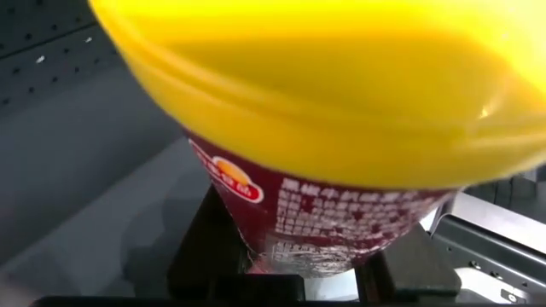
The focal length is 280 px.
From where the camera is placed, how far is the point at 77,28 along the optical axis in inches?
11.25

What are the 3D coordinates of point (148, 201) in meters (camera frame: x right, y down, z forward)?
(-0.102, 0.036, 0.227)

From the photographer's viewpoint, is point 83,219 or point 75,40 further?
point 75,40

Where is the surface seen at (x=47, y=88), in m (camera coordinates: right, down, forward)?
(-0.228, -0.070, 0.279)

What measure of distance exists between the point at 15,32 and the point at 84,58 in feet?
0.191

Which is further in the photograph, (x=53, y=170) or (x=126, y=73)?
(x=126, y=73)

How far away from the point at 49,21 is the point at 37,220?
0.191 m

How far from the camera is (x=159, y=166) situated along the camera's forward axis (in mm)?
248

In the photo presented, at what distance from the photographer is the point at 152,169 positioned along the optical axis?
24.6cm

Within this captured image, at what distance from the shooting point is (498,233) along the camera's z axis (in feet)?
1.127

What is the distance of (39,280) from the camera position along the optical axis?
0.186m

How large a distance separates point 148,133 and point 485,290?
1.358 feet

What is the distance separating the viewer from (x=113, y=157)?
0.246 meters

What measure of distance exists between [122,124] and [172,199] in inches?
3.97

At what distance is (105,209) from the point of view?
0.217m

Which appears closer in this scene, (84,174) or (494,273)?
(84,174)

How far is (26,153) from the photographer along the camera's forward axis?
9.22 inches
